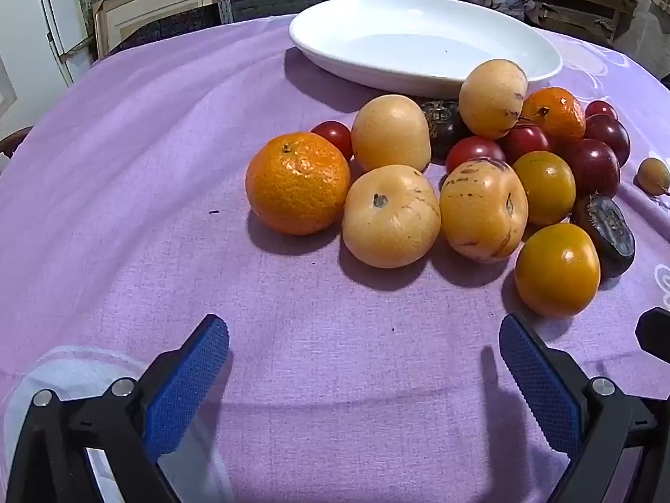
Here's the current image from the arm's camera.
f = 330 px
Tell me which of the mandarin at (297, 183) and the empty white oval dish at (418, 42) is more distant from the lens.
The empty white oval dish, it's more distant.
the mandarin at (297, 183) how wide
My estimate is 4.4 cm.
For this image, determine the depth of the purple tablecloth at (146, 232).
Roughly 15.9 cm.
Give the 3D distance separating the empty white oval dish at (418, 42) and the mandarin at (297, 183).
It's about 26.1 cm.
